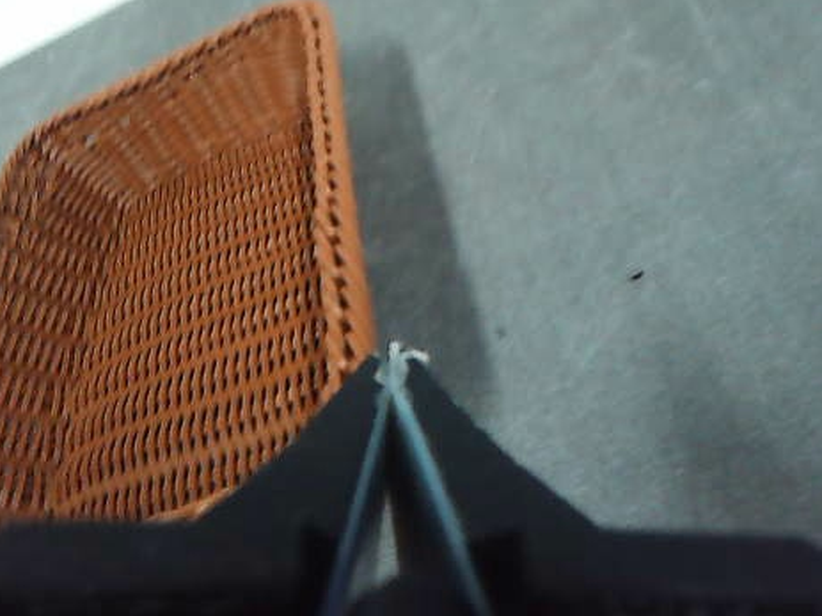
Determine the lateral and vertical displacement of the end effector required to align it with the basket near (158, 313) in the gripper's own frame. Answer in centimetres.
Aligning the claw with the basket near (158, 313) in the end effector's frame takes 11.3 centimetres to the left and 10.7 centimetres down.

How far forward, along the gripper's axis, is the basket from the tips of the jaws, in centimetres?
The approach-axis offset between the TCP and the basket is 22.2 centimetres.

